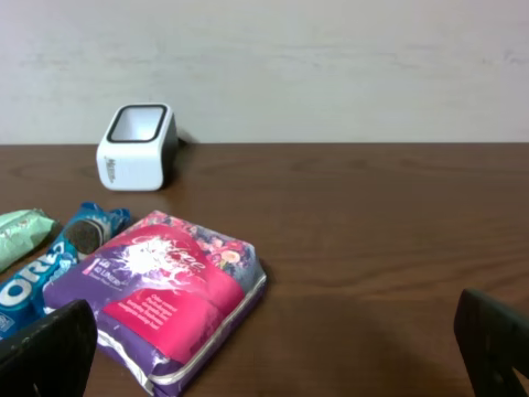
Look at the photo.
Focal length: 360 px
Q: Suppose the picture is mirrored left-to-right. Is the purple package then to the left or right of the barcoded blue packet at (8, 309)?
A: left
Q: Assuming the lens faces south, is the purple package west or east of the barcoded blue packet at (8, 309)?
A: west
